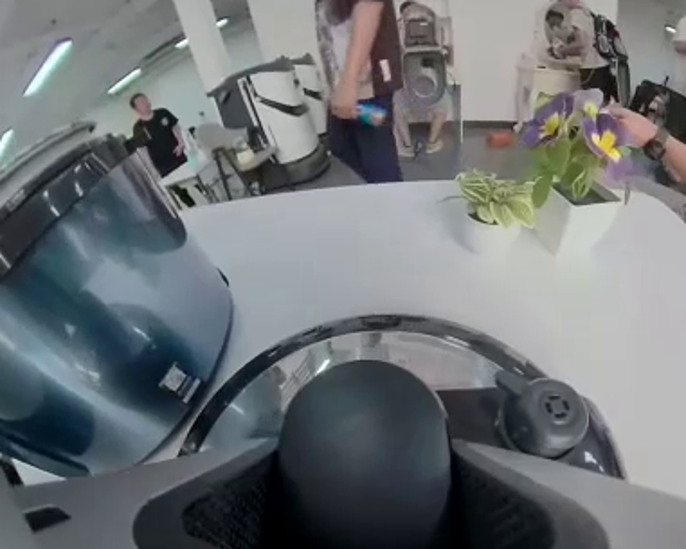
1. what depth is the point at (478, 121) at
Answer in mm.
2996 millimeters
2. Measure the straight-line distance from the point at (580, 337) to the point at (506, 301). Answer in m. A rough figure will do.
0.07 meters
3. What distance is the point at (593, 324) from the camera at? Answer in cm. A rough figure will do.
16 centimeters
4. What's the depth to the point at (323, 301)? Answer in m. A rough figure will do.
0.25 meters
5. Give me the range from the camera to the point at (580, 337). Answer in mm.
161 millimeters
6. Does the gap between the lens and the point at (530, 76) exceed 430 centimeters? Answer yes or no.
no
